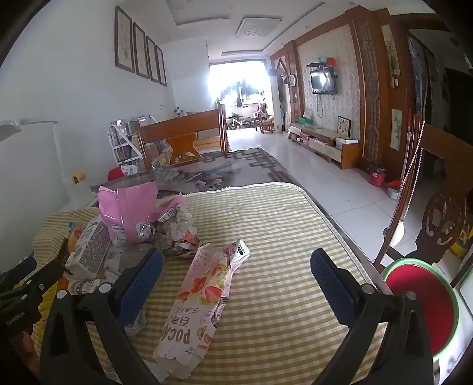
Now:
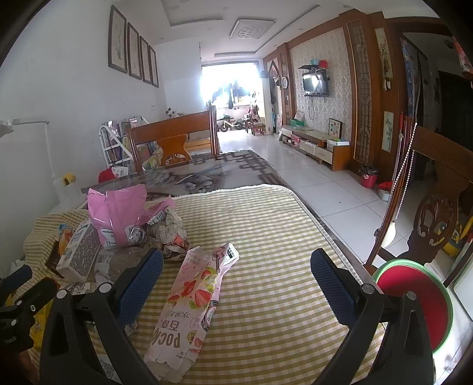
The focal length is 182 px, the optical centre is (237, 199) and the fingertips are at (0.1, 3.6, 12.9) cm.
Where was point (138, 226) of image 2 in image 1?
[149, 223]
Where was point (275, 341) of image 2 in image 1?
[284, 338]
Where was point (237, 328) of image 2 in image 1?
[247, 325]
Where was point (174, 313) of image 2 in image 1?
[184, 309]
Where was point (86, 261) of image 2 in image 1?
[96, 258]
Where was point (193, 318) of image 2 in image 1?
[203, 314]
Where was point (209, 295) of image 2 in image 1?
[220, 291]
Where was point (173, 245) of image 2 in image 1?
[184, 242]
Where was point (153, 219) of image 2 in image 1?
[163, 216]
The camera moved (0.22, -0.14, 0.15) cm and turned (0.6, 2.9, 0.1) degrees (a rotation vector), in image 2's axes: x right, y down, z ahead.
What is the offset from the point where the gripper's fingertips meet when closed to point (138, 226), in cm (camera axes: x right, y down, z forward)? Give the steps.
In image 1: (149, 223)
Lens distortion: too large to triangulate
Estimated depth ≈ 21.0 cm
Right of the camera ≈ -12.7 cm
Down from the camera ≈ 3.4 cm
From the fingertips = (right, down, depth) - fingertips = (-12.7, 3.4, 21.0) - (0.1, 3.6, 12.9) = (-12.8, -0.2, 8.1) cm
Would closing now pinch that exact spot? no
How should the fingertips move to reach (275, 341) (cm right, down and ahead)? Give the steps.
In image 1: (284, 338)
Lens distortion: too large to triangulate
Estimated depth ≈ 14.2 cm
Right of the camera ≈ 4.0 cm
Down from the camera ≈ 14.5 cm
From the fingertips = (right, down, depth) - fingertips = (4.0, 14.5, 14.2) - (0.1, 3.6, 12.9) = (3.9, 10.9, 1.3) cm
Would closing now pinch that exact spot? no
